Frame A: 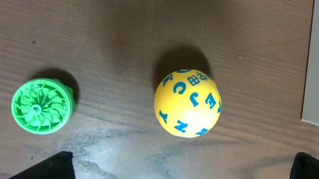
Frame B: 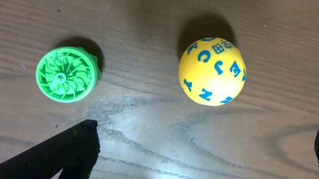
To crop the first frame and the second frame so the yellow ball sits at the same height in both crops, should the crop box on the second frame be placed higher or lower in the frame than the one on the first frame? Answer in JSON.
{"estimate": "higher"}
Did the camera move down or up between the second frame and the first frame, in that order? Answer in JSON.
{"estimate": "up"}
